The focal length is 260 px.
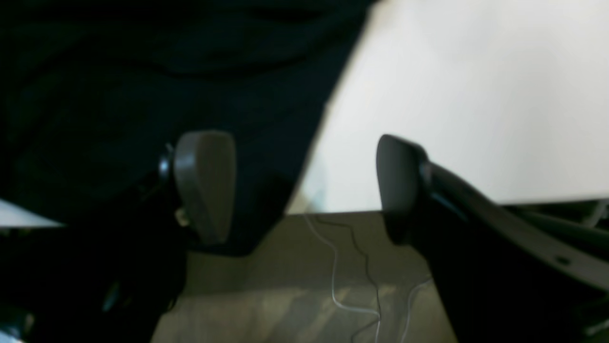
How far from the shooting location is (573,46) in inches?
7.45

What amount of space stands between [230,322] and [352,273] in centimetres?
47.4

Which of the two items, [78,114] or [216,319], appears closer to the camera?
[78,114]

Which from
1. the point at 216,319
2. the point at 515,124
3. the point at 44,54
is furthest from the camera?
the point at 216,319

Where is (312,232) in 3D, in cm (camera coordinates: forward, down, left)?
(93.1, 21.5, -2.5)

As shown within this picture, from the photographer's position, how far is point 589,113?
0.20 m

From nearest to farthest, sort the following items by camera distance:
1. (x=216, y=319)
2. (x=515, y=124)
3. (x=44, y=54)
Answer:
(x=44, y=54), (x=515, y=124), (x=216, y=319)

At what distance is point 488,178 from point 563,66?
10.3cm

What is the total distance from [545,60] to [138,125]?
0.27m

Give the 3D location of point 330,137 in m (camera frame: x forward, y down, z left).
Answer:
(0.155, -0.020, -0.015)

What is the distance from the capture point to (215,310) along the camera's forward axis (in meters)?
0.90

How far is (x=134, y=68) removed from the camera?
0.14m

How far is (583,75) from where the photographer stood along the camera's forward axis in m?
0.19

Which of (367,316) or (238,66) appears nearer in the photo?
(238,66)

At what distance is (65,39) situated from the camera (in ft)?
0.42

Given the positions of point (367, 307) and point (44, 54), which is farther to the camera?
point (367, 307)

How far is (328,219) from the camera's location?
36.89 inches

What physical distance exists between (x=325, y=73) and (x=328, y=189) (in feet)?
0.22

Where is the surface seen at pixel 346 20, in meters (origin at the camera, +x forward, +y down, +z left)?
(0.147, -0.085, -0.023)

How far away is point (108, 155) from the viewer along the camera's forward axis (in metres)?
0.14

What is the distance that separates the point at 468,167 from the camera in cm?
17.7

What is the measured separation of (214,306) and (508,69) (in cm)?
100.2

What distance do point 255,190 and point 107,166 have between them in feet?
0.26
